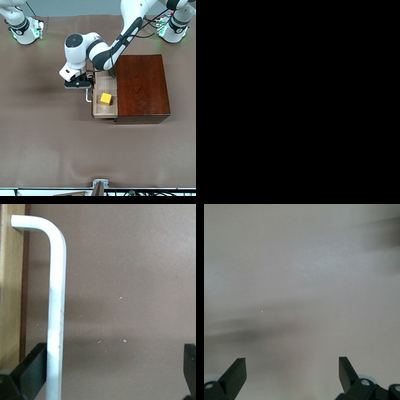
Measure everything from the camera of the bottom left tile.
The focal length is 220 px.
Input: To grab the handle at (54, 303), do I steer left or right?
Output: left
